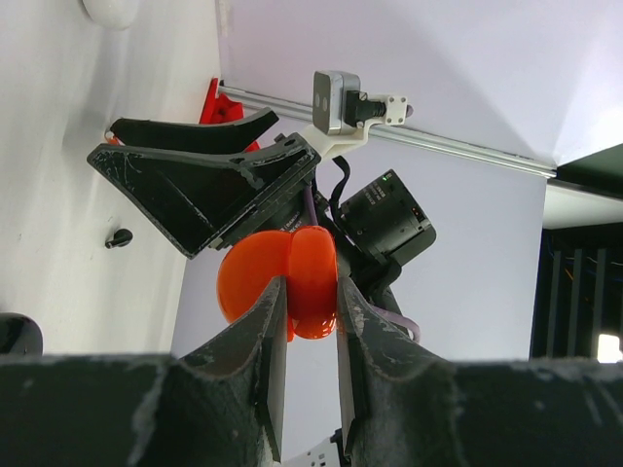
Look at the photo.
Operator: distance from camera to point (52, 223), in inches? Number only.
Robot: 8.3
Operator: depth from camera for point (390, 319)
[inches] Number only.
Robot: 12.6
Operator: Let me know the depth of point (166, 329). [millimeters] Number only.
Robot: 709
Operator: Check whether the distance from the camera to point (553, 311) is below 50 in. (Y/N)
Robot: N.
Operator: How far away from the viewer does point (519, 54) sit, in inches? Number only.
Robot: 25.3
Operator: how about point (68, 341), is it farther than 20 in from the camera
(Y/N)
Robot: N.
